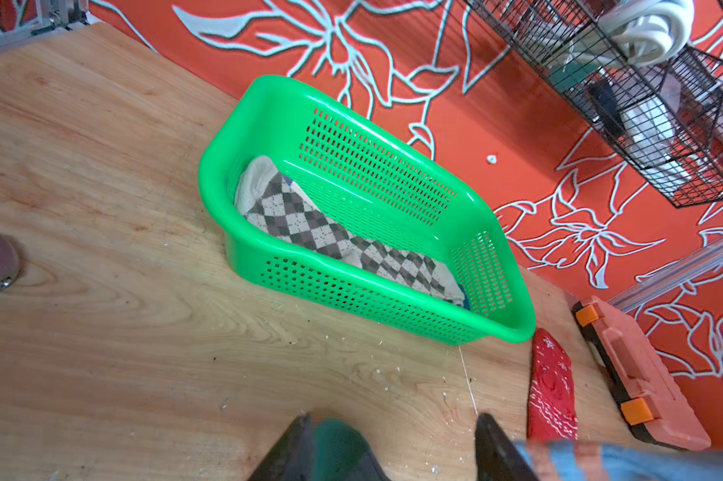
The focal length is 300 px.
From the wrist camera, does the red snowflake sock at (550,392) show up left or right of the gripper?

Right

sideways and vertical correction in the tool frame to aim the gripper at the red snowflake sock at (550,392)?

23.6 cm right, then 27.6 cm down

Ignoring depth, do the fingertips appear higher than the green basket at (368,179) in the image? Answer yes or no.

No

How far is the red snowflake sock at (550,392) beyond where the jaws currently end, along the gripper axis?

Approx. 25.1 cm

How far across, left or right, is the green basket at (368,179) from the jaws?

3.2 cm left

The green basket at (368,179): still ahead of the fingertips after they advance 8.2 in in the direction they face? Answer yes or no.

Yes

